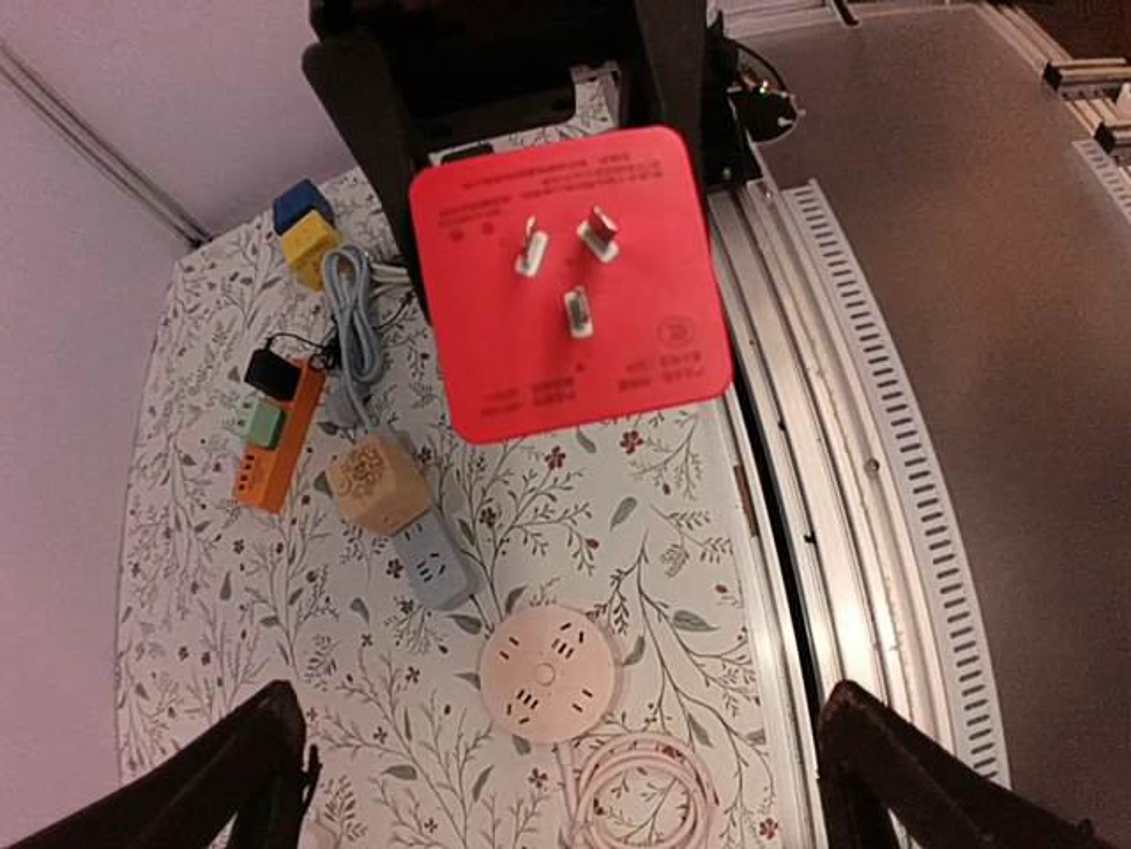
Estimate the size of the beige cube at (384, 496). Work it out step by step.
True span ≈ 7.6 cm
Endpoints: (349, 449), (406, 526)
Apparent span = √((406 - 349)² + (526 - 449)²) = 96 px
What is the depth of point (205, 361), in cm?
68.4
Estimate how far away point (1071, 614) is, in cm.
31.7
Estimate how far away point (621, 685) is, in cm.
40.5
